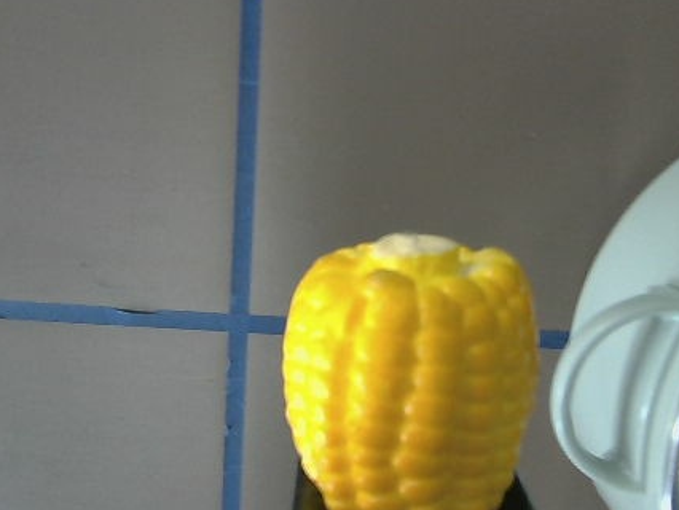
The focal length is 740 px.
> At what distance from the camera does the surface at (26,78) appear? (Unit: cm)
34.7 cm
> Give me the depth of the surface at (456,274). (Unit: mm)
127 mm
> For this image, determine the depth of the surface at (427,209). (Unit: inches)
14.0 in
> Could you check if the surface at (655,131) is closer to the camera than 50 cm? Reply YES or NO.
YES
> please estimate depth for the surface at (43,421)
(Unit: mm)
389 mm
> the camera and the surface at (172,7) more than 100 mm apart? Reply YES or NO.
YES
